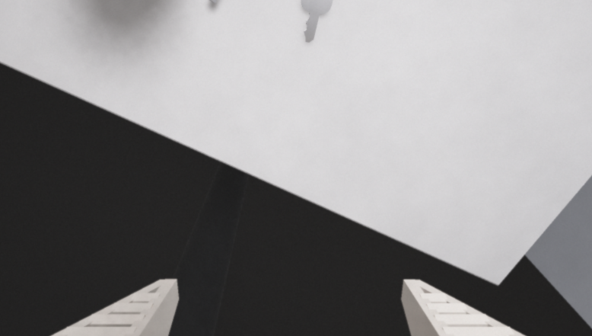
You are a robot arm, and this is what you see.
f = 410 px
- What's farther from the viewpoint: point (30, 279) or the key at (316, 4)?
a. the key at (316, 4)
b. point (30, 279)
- b
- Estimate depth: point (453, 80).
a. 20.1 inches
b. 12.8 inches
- b
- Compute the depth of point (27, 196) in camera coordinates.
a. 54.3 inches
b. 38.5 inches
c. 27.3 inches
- a
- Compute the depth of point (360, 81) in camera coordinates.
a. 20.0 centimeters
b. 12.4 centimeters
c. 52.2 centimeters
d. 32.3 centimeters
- d
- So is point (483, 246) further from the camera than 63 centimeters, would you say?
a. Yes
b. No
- b
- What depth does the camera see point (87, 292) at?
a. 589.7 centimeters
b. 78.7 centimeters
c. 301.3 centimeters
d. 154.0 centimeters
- d
